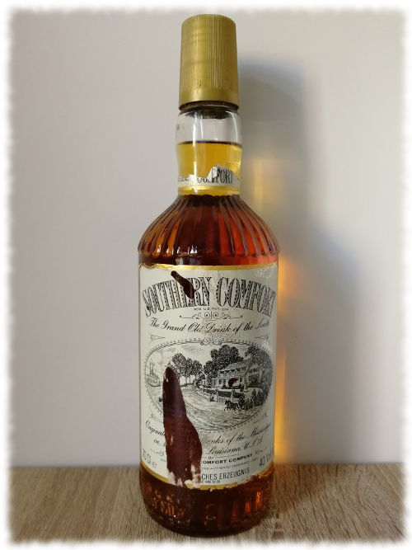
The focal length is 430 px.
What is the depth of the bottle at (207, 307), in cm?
26.1
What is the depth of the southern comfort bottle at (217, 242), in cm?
26.1
